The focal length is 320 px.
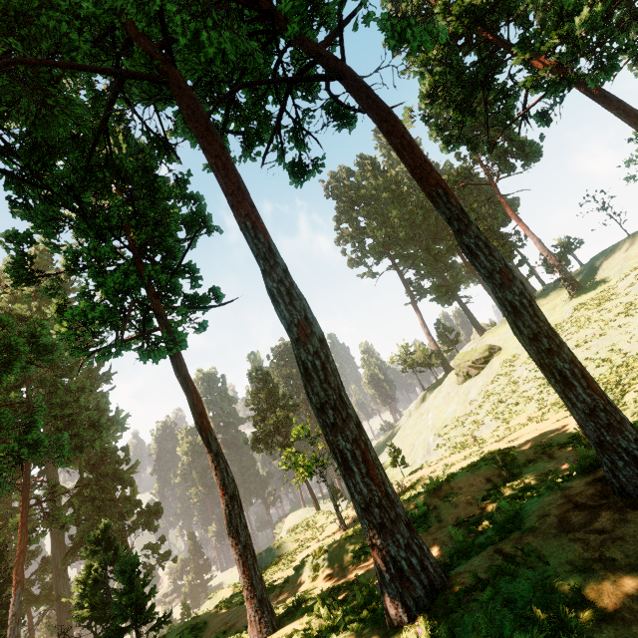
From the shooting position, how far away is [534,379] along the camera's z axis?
26.6 meters

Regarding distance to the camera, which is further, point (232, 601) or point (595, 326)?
point (595, 326)

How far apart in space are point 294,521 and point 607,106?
7773 centimetres

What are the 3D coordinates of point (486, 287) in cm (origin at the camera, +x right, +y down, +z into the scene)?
(2964, -554, 5628)

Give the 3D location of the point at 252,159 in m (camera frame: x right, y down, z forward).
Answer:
(-2.25, -5.39, 10.82)

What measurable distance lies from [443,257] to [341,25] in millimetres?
60535

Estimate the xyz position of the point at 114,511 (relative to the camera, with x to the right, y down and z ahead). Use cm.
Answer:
(-2444, 2302, 3806)

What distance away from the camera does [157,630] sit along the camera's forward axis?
10.9 m

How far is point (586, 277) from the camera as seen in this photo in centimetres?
3872

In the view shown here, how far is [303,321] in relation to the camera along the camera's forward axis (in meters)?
6.57

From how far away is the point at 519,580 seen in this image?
4.40 m

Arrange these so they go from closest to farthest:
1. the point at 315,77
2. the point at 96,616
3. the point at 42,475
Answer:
1. the point at 315,77
2. the point at 96,616
3. the point at 42,475

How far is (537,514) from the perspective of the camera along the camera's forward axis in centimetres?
602

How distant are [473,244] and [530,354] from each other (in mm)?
2367

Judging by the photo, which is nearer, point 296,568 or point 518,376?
point 296,568

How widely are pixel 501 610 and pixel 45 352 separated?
80.6 ft

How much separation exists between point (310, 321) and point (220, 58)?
19.1 ft

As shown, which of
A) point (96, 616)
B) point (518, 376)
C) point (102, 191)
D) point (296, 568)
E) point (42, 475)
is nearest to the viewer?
point (102, 191)

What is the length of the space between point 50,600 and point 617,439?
59.7 m

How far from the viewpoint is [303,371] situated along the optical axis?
249 inches

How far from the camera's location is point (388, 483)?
5.63 m

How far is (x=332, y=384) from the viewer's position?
6145 millimetres
